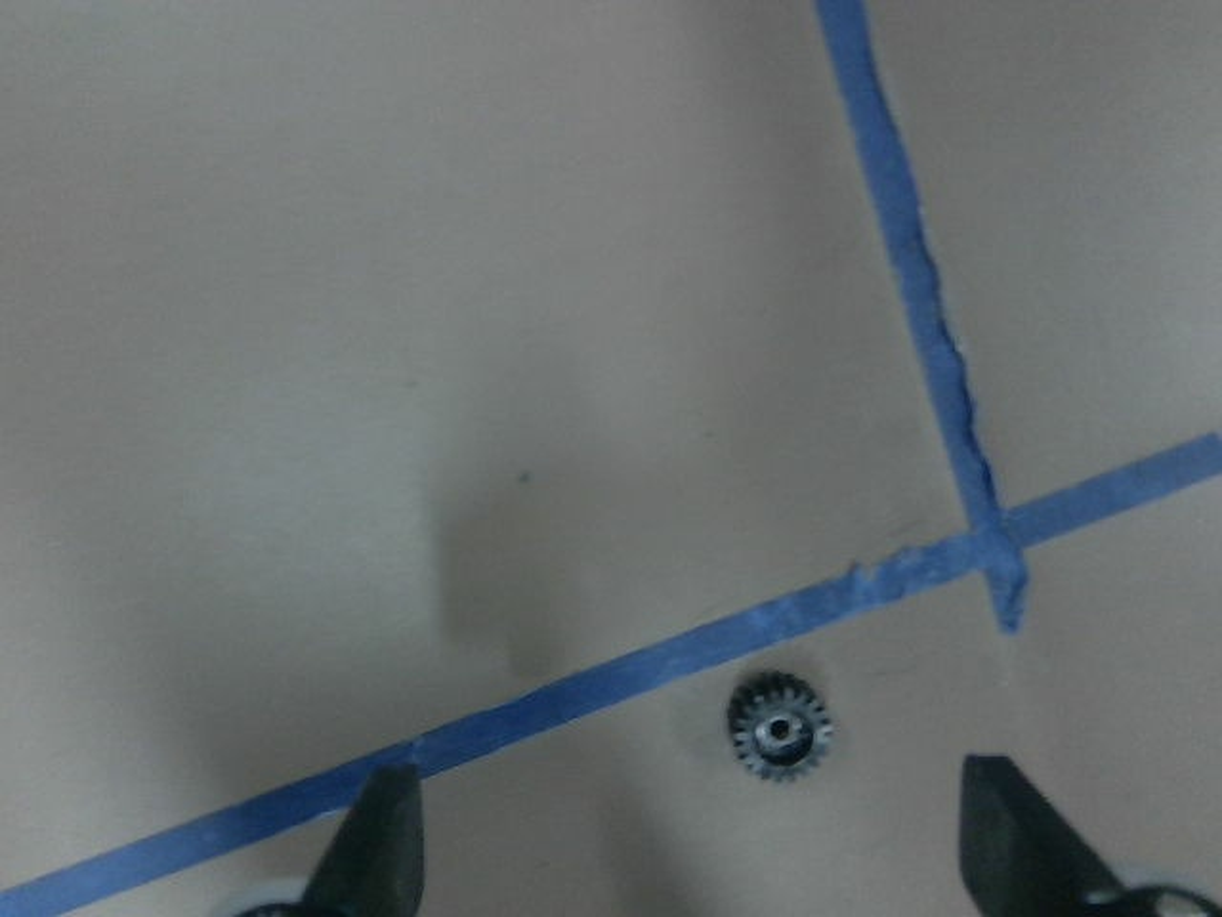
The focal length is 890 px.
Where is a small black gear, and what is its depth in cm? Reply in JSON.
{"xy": [778, 717], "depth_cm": 20.0}
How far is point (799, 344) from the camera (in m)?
0.191
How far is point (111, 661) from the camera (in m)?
0.194
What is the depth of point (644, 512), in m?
0.195
